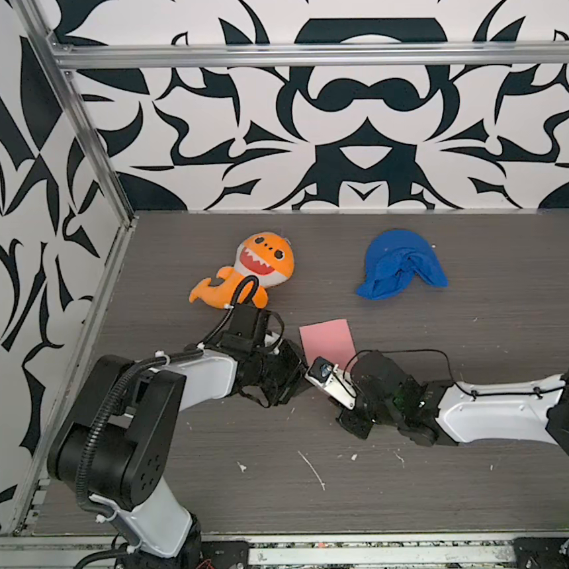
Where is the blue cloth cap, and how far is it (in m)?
(392, 260), 1.065 m
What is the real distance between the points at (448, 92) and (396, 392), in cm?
65.5
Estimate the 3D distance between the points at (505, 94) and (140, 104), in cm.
77.0
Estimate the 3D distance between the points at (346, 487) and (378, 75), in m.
0.782
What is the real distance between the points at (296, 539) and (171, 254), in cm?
70.6
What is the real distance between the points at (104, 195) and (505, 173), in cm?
96.5
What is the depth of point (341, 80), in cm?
102.8
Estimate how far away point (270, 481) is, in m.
0.843
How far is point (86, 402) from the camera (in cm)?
49.3
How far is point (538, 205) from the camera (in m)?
1.288
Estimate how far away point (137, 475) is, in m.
0.469
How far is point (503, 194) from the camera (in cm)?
126.3
